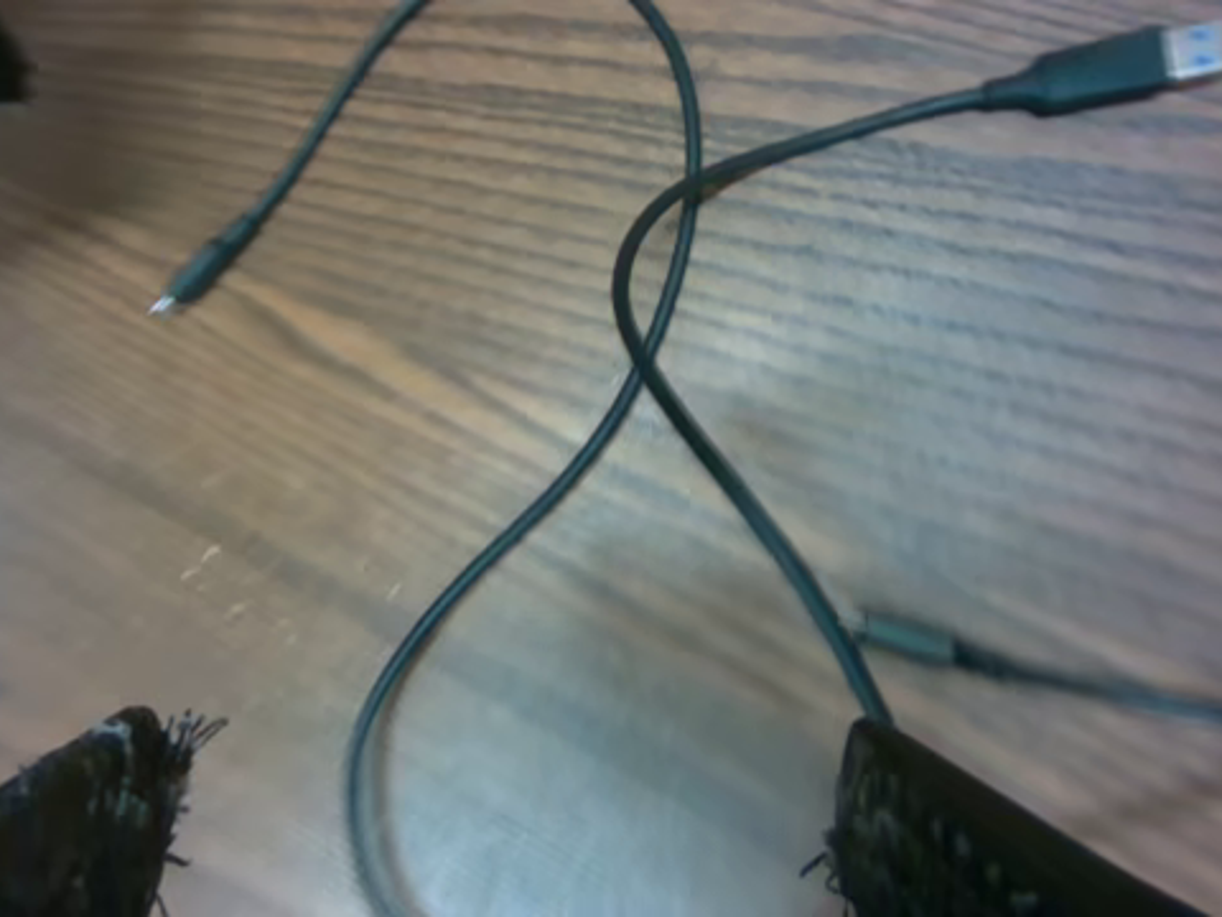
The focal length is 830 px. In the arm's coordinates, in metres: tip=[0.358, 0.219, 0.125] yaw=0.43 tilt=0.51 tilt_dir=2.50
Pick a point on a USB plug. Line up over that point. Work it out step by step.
USB plug: at (1113, 72)
Going straight down, the gripper lands at: (650, 593)
Offset right in the picture ≈ 0.107 m
Offset up in the picture ≈ 0.125 m
Picture right, in the arm's axes = (cos(yaw), sin(yaw)) = (cos(0.43), sin(0.43)) = (0.909, 0.417)
Picture up, in the arm's axes = (-sin(yaw), cos(yaw)) = (-0.417, 0.909)
Move = offset right × picture right + offset up × picture up = 0.107 × (0.909, 0.417) + 0.125 × (-0.417, 0.909) = (0.045, 0.158) m
Target = tip + move = (0.358, 0.219) + (0.045, 0.158) = (0.403, 0.377) m
Distance to move = √(0.045² + 0.158²) = 0.164 m
Lined up to begin with (within 0.02 m)? 0.164 ≥ 0.02, so no
